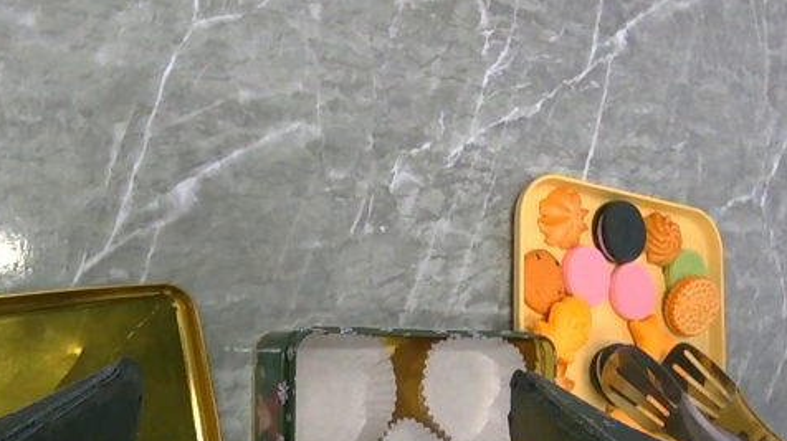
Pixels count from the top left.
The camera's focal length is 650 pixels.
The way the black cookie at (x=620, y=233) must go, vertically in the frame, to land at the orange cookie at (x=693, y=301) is down.
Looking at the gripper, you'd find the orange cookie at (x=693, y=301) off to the right in this shot.
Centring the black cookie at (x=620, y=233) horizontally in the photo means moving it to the left.
